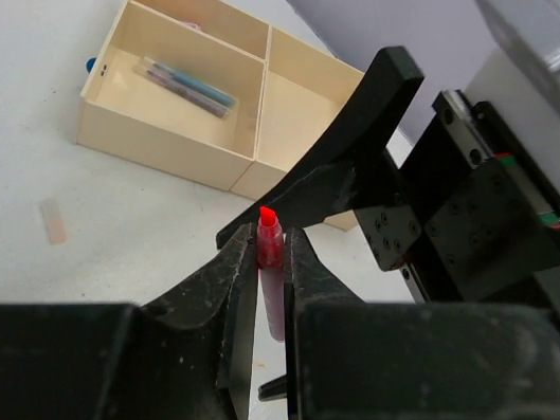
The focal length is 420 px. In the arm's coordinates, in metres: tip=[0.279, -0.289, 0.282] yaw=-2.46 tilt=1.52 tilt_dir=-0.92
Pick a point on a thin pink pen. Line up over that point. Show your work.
Thin pink pen: at (268, 251)
Where the gripper would land: (120, 375)
Offset right in the picture ≈ -0.005 m, ignoring height (the point only appears right of the landing spot because of the viewpoint)
Offset up in the picture ≈ -0.009 m, ignoring height (the point only appears above the landing spot because of the viewpoint)
Picture right, in the arm's axes = (cos(yaw), sin(yaw)) = (cos(-2.46), sin(-2.46)) = (-0.777, -0.630)
Picture up, in the arm's axes = (-sin(yaw), cos(yaw)) = (0.630, -0.777)
Move = offset right * picture right + offset up * picture up = -0.005 * (-0.777, -0.630) + (-0.009) * (0.630, -0.777) = (-0.002, 0.010) m
Goal = tip + move = (0.279, -0.289) + (-0.002, 0.010) = (0.277, -0.279) m
Length of the move = sqrt((-0.002)^2 + 0.010^2) = 0.010 m
Already lined up (within 0.02 m)? 0.010 < 0.02, so yes
